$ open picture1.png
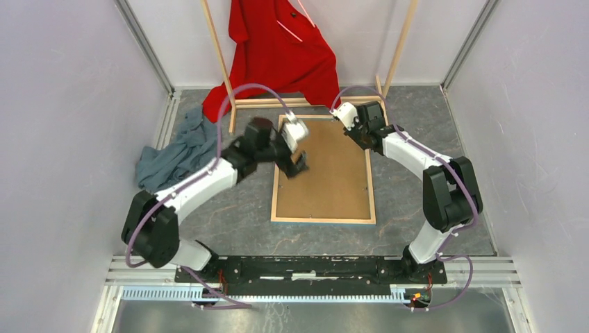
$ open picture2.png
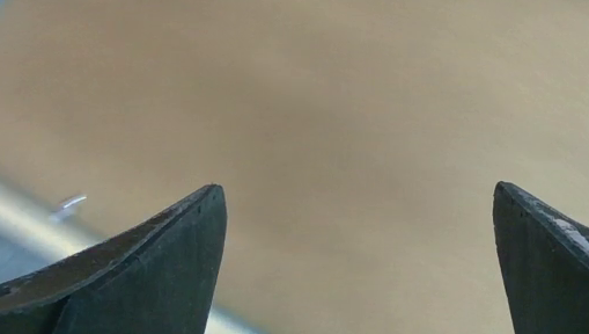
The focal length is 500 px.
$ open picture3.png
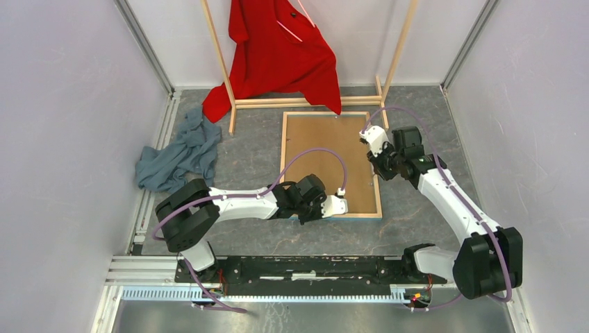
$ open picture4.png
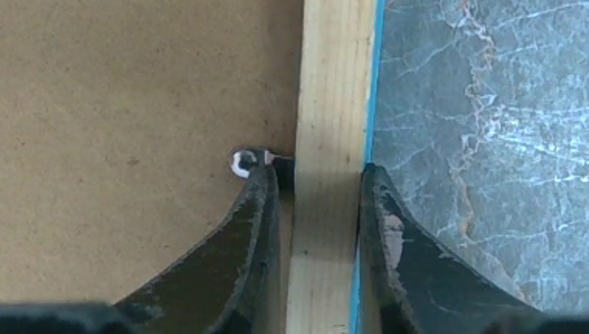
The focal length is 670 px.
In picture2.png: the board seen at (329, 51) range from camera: 0.306 meters
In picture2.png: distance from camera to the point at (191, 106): 0.314 meters
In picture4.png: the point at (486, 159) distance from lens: 0.152 meters
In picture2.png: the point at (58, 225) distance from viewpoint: 0.319 meters
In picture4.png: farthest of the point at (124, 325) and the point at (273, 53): The point at (273, 53)
